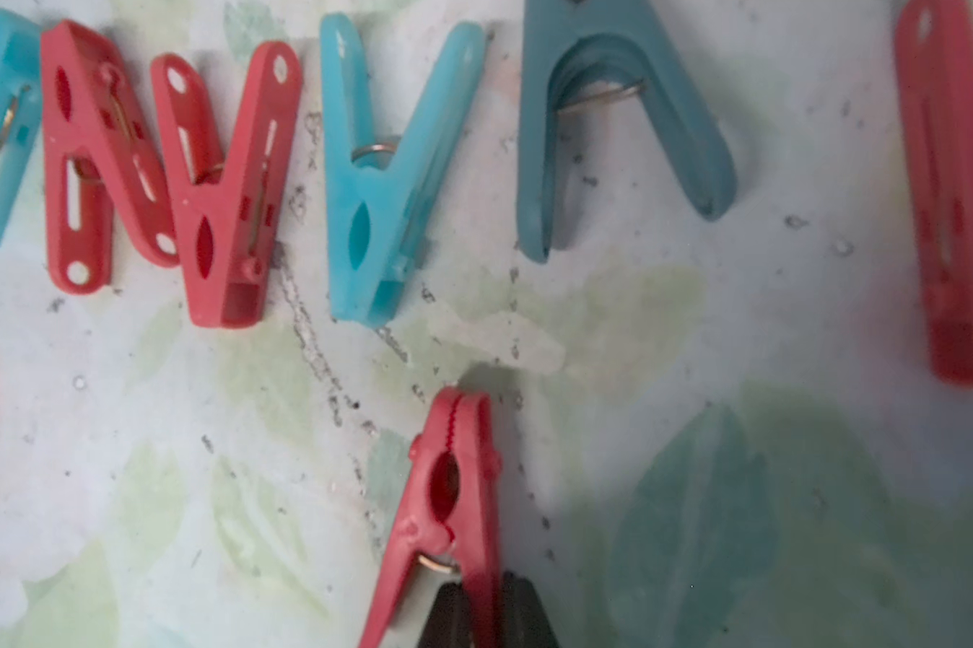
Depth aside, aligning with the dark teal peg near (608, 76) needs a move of 2.3 centimeters right and 8.5 centimeters up.
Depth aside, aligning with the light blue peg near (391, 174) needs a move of 1.6 centimeters left and 7.0 centimeters up.
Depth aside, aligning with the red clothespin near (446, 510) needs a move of 0.6 centimeters left and 1.7 centimeters up.
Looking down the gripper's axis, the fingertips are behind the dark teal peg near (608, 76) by 3.1 centimeters.
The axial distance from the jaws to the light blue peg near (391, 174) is 2.9 centimeters.
